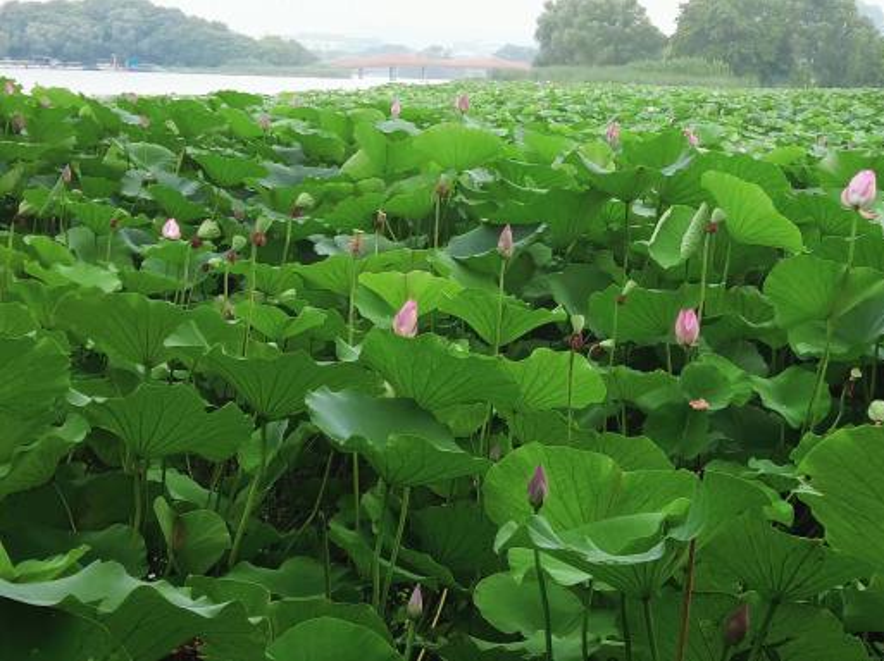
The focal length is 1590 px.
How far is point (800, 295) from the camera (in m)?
4.142
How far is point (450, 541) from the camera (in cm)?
358.1
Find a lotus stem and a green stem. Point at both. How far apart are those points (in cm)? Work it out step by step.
Lotus stem: at (397, 544), depth: about 342.1 cm
Green stem: at (249, 503), depth: about 353.4 cm
Offset in the image plane: about 35.1 cm
Depth offset = 353.4 - 342.1 = 11.3 cm
Distance = sqrt(offset in the image plane^2 + depth offset^2) = sqrt(35.1^2 + 11.3^2) = 36.9 cm
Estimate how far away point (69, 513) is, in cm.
359.2
